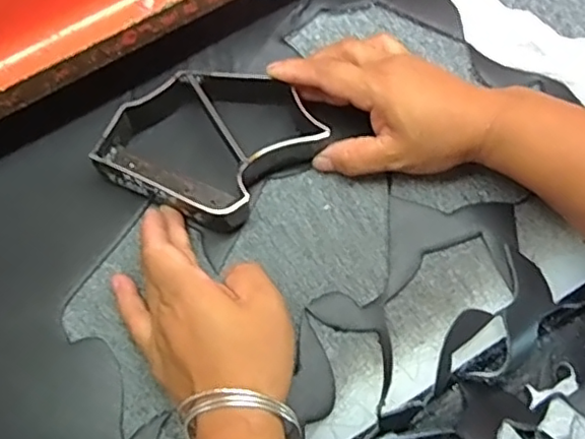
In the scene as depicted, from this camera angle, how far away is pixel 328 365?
38.0 cm

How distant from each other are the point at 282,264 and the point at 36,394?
17.3 cm

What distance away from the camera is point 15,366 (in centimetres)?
37.9

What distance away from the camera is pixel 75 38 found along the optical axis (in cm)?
39.1

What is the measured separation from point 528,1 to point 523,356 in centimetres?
28.3

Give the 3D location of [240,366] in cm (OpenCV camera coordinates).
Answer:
(-2.8, 7.7, 32.1)

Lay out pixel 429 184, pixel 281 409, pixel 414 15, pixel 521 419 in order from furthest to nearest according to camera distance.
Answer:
pixel 414 15
pixel 429 184
pixel 521 419
pixel 281 409

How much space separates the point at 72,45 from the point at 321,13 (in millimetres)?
192

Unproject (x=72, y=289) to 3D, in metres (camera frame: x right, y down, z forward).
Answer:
(-0.145, 0.046, 0.401)

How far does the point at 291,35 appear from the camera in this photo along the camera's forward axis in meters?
0.47

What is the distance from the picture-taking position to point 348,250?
0.41 m

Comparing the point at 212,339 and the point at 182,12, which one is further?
the point at 182,12

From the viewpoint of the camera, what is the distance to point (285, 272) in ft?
1.32

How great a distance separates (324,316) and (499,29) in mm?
261

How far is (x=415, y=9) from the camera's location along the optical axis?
47.8cm

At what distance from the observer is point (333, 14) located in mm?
477

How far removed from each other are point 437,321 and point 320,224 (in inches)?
3.94

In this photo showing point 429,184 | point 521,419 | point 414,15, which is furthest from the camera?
point 414,15

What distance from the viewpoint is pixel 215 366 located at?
1.056 feet

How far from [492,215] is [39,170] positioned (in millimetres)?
324

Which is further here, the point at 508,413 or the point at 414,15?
the point at 414,15

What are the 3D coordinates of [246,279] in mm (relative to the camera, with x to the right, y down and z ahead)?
(-27, 35, 356)
